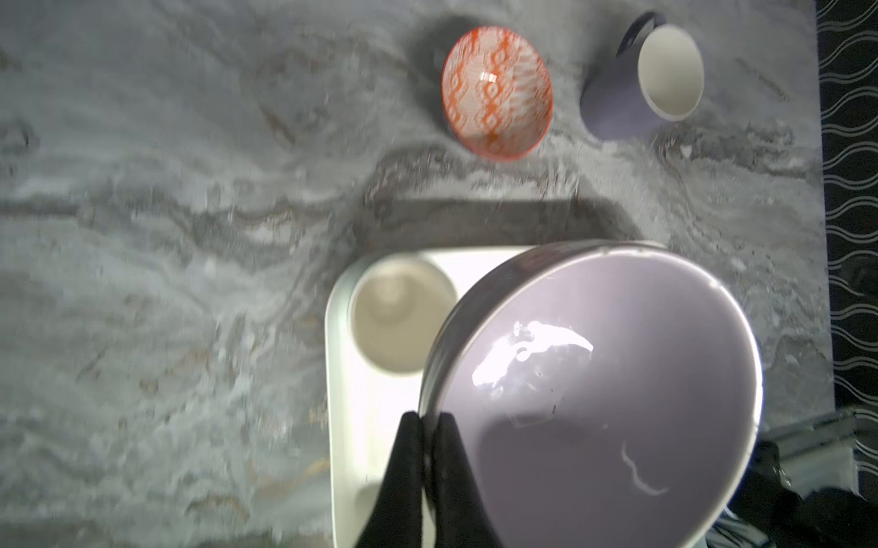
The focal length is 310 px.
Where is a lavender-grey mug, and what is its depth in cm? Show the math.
Pixel: (645, 92)
Opposite edges: (611, 62), (686, 117)
Size in the image = sqrt((686 - 611)^2 + (117 - 62)^2) = 93 px
Real size ≈ 9.6 cm
Distance = focal length * real size / size in the image = 310 * 9.6 / 93 = 32.0 cm
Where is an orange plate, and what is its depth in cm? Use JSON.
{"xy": [495, 73], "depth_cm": 33.4}
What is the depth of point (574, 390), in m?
0.137
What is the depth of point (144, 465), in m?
0.269
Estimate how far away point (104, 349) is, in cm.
26.3
